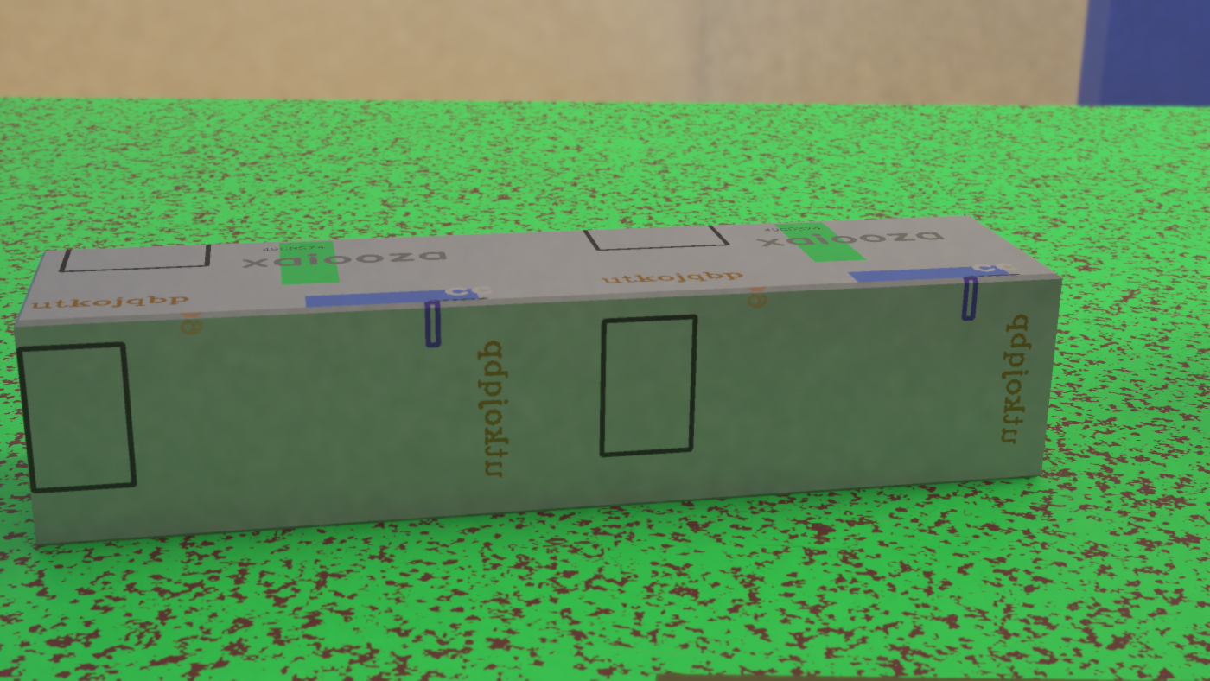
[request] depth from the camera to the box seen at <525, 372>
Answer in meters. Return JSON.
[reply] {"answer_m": 0.288}
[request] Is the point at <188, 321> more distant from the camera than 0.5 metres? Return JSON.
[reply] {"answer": false}
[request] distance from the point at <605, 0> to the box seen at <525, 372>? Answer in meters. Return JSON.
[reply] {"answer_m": 4.157}
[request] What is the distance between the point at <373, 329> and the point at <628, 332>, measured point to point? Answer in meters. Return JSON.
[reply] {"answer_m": 0.043}
